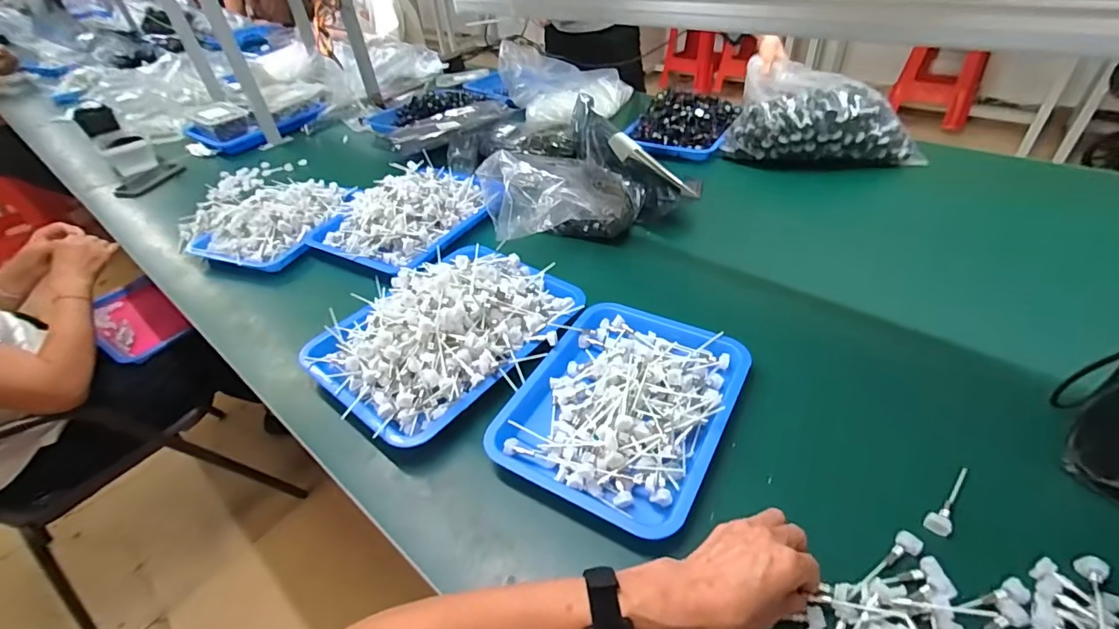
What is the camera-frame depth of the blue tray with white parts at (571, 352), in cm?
57.0
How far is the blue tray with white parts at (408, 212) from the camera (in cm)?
91.8
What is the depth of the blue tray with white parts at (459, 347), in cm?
66.1
